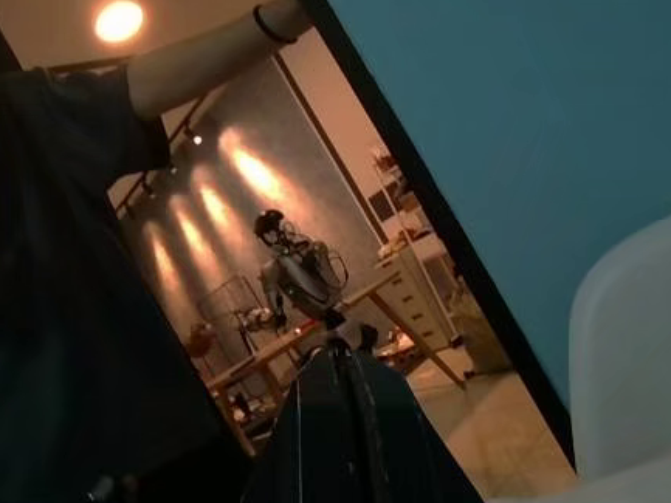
Could you estimate how far the point at (504, 268) is from the camera? Measure in cm. Use a full sentence.
The scene depth at the point at (504, 268) is 54.4 cm.
Tell me how far it is between the point at (132, 366) and the point at (160, 150). Measure in cm. Reply in plain English.
Straight-line distance, the point at (132, 366) to the point at (160, 150): 30.0 cm.
How much distance separates the camera from the point at (646, 136)? Measure in cm. Use a full sentence.
The point at (646, 136) is at a depth of 44.9 cm.
Estimate the distance between the camera and the point at (540, 113). Measure in cm. Use a full sentence.
The camera's distance to the point at (540, 113) comes out to 49.0 cm.
Please verify whether the lens is less than 200 cm from the point at (132, 366). Answer yes or no.
Yes.
How far is the point at (425, 10) from where the picture was taken? Measure in cm. Use a full sentence.
The camera is separated from the point at (425, 10) by 52.2 cm.
Could you estimate how far the point at (160, 150) is from the camera? Measure in cm. Use a full sentence.
From where the picture was taken, the point at (160, 150) is about 85.2 cm away.
